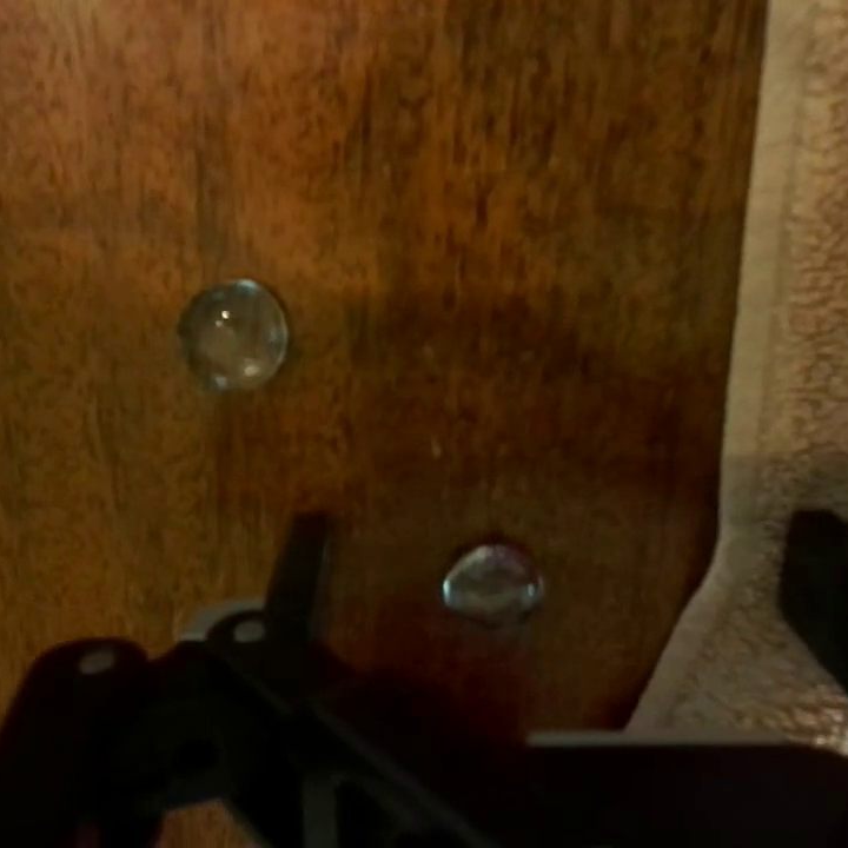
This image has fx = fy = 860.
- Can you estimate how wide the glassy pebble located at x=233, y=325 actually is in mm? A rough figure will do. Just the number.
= 19
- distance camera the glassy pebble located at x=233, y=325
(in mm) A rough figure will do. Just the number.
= 151
